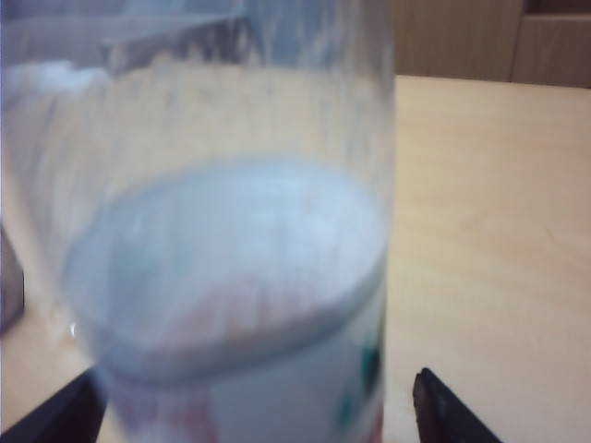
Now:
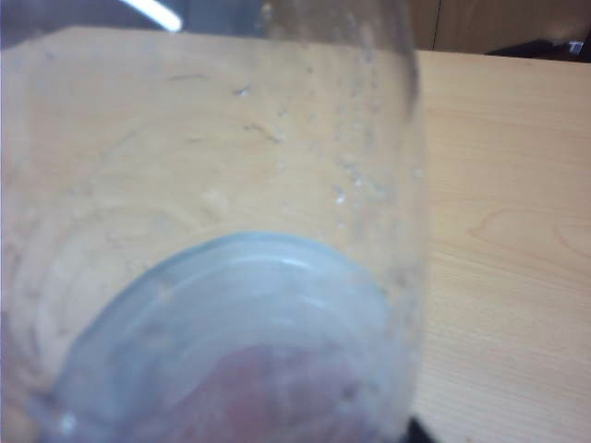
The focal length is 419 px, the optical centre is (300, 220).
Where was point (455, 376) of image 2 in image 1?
[401, 325]
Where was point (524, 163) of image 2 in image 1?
[541, 175]
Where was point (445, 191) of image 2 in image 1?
[451, 192]
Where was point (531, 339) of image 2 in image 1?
[486, 308]
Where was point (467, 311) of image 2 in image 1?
[433, 281]
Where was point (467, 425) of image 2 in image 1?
[397, 360]
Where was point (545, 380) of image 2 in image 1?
[486, 340]
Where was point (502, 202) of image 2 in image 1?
[504, 204]
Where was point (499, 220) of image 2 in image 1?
[495, 217]
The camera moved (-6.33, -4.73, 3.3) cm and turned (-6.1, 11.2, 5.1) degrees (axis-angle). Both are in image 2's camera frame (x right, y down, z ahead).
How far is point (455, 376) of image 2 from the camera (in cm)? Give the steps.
Same point in image 1: (401, 325)
Lens distortion: small
Without the rotation = (401, 325) rotated by (6.1, -11.2, -5.1) degrees = (323, 271)
Parallax in x = 323 - 455 = -132 px
Pixels from centre = 323 - 300 = 23 px
Depth = (focal length × move right - pixels from centre × move ahead) / parallax = (419 × (-6.33) - 23 × 3.3) / (-132) = (-2652.27 - 75.9) / (-132) = -2728.17 / (-132) = 20.7 cm
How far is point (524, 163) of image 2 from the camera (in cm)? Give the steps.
Same point in image 1: (541, 175)
Lens distortion: small
Without the rotation = (541, 175) rotated by (6.1, -11.2, -5.1) degrees = (439, 118)
Parallax in x = 439 - 524 = -85 px
Pixels from centre = 439 - 300 = 139 px
Depth = (focal length × move right - pixels from centre × move ahead) / parallax = (419 × (-6.33) - 139 × 3.3) / (-85) = (-2652.27 - 458.7) / (-85) = -3110.97 / (-85) = 36.6 cm
